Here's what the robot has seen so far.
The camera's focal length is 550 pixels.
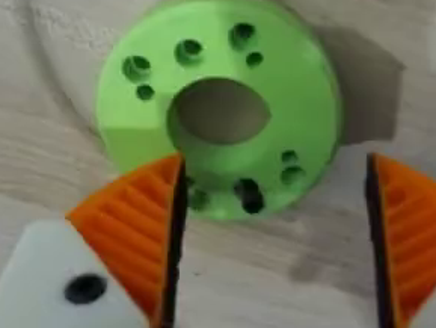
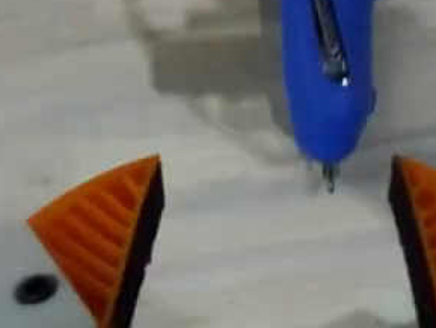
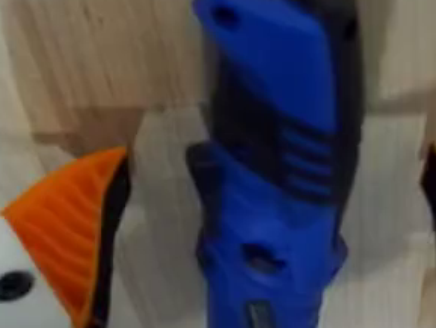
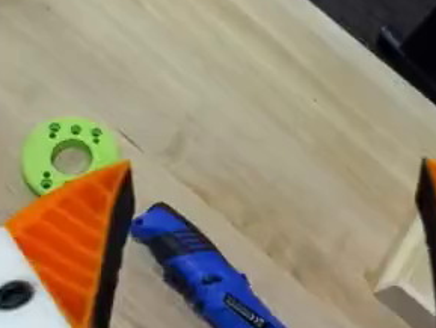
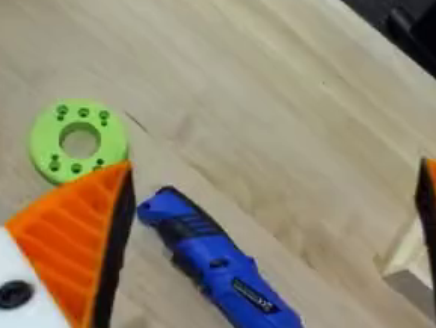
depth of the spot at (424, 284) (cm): 54.0
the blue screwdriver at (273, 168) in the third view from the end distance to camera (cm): 18.7
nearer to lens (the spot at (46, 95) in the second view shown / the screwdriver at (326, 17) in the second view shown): screwdriver at (326, 17) in the second view shown
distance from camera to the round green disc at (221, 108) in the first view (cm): 21.3
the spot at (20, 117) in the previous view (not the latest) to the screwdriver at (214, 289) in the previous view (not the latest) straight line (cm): 25.6
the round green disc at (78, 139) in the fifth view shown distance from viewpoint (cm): 55.2
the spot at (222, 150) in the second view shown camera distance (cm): 33.9
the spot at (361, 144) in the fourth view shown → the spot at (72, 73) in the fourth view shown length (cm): 33.7
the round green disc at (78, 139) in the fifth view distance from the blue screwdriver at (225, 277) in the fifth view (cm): 19.6
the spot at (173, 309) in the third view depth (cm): 26.9
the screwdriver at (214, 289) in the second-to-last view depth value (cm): 50.2
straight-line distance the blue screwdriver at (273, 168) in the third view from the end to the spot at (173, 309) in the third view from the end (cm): 11.4
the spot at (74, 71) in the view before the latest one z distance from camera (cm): 59.5
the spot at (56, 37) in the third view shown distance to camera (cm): 18.2
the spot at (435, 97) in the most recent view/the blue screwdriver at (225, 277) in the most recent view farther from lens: spot at (435, 97) in the most recent view
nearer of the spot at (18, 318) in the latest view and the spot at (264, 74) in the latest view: spot at (18, 318) in the latest view
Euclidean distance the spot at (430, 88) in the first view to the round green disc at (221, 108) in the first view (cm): 8.0
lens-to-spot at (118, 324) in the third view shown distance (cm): 27.8
